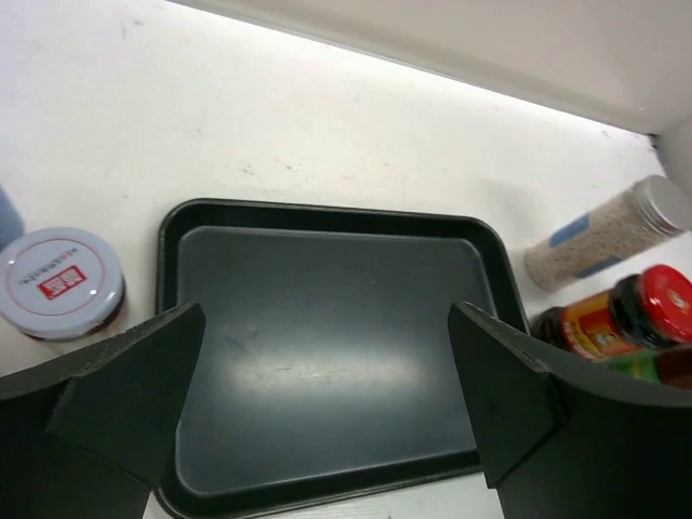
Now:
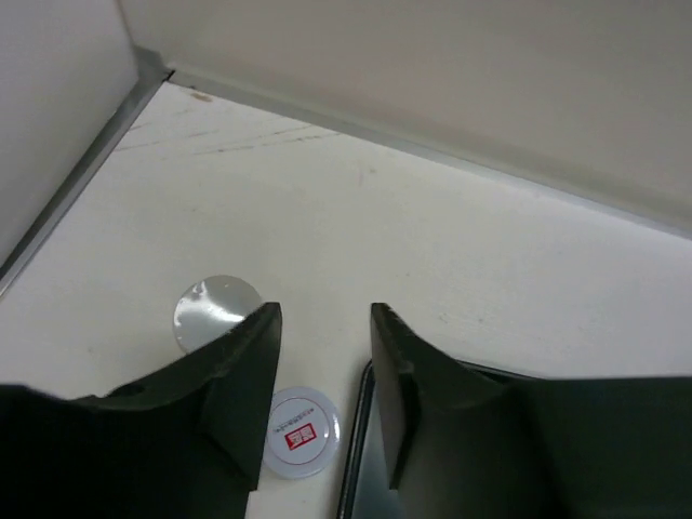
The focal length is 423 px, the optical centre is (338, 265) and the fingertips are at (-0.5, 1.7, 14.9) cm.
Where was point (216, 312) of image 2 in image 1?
out of view
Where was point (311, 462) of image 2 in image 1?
[82, 308]
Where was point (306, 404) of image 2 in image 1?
[65, 246]
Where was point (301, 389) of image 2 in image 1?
[56, 230]
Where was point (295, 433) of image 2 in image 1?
[54, 279]
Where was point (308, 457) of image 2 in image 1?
[77, 304]
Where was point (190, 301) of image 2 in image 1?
out of view
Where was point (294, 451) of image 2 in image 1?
[55, 300]
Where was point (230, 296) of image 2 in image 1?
out of view
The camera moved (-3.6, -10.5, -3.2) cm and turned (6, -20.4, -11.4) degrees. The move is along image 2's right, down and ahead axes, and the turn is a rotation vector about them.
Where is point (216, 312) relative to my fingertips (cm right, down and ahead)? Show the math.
In image 1: out of view, so can't triangulate
Depth ≈ 27.3 cm
Right of the camera = (x - centre x) * depth / focal length = (216 - 338) * 27.3 / 423 = -7.9 cm
Down from the camera = (y - centre y) * depth / focal length = (312 - 265) * 27.3 / 423 = 3.0 cm
From the fingertips = (right, down, depth) - fingertips = (-7.9, 3.0, 27.3) - (-0.5, 1.7, 14.9) = (-7.4, 1.3, 12.4) cm
Between the fingers? no
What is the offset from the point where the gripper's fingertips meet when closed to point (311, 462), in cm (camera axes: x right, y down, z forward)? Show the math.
In image 1: (82, 308)
Lens distortion: small
Corrected for the turn = (82, 308) rotated by (-6, 20.4, 11.4) degrees = (248, 313)
Shift in y = 313 - 462 = -149 px
Pixels from centre = 313 - 265 = 48 px
Depth = (focal length * move down - pixels from centre * move ahead) / shift = (423 * (-10.5) - 48 * (-3.2)) / (-149) = (-4441.5 - (-153.6)) / (-149) = -4287.9 / (-149) = 28.8 cm
Right of the camera = (x - centre x) * depth / focal length = (311 - 338) * 28.8 / 423 = -1.8 cm
Down from the camera = (y - centre y) * depth / focal length = (462 - 265) * 28.8 / 423 = 13.4 cm
From the fingertips = (right, down, depth) - fingertips = (-1.8, 13.4, 28.8) - (-0.5, 1.7, 14.9) = (-1.3, 11.7, 13.9) cm
Between the fingers? no
